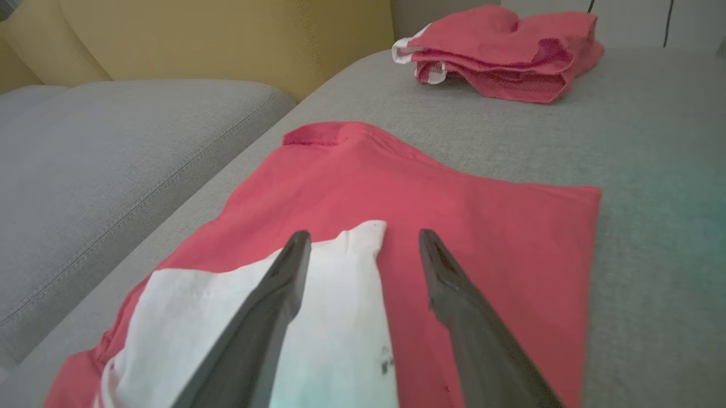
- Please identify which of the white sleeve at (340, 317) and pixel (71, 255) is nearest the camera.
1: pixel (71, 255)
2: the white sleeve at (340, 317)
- 2
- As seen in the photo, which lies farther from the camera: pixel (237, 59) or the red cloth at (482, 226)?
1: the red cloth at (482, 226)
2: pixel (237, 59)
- 2
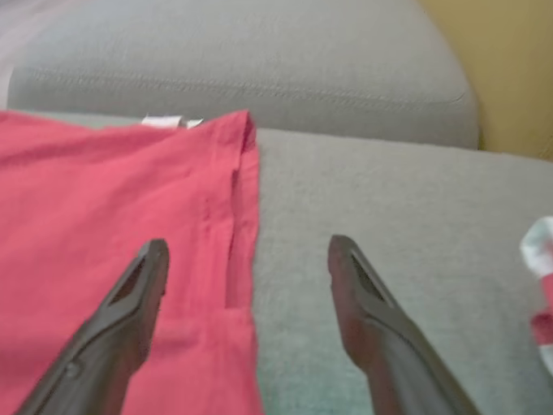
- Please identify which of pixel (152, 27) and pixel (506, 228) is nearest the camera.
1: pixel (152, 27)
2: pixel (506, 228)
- 2
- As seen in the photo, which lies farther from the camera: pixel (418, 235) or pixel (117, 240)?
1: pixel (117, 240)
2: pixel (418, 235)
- 2
